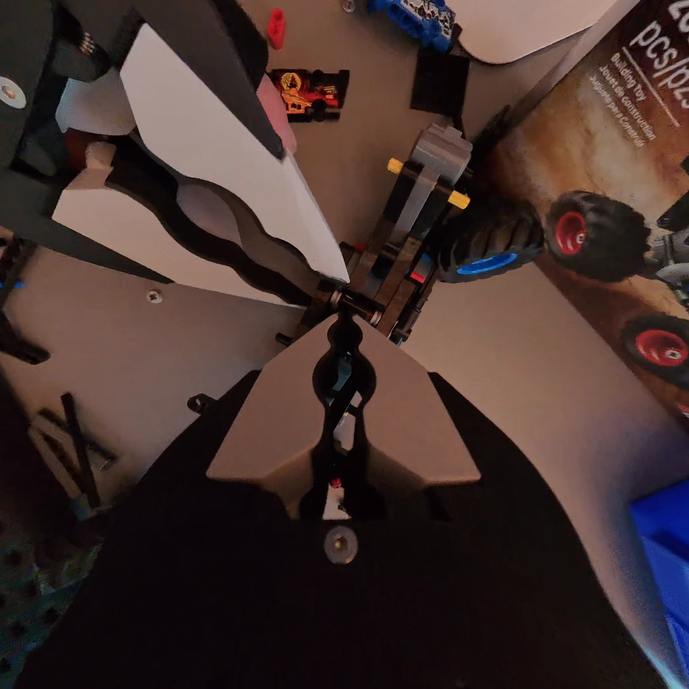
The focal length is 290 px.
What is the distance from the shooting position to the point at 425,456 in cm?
6.8

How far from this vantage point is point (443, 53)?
0.569 feet

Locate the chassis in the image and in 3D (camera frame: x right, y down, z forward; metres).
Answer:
(402,238), at (0.029, -0.052, 0.143)

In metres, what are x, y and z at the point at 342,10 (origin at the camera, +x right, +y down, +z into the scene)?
(-0.001, -0.197, 0.170)

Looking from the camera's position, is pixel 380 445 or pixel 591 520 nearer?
pixel 380 445

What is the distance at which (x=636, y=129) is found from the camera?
0.099 metres

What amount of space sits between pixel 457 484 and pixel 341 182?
18.0 centimetres

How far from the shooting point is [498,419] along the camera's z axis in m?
0.203

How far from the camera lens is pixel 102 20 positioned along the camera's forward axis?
6.5 cm

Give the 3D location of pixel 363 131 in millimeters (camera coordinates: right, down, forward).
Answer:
(12, -132, 179)

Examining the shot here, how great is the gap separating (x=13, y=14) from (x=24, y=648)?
31.4 cm

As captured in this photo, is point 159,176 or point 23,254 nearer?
point 159,176

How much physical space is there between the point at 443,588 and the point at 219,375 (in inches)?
6.95

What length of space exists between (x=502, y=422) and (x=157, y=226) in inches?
8.92

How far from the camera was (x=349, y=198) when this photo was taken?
18.3 centimetres

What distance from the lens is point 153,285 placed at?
18.2 centimetres

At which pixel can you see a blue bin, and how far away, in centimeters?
(667, 540), 17.9 centimeters

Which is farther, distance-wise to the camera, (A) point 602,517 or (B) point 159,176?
(A) point 602,517

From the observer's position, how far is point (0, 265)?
16.2cm
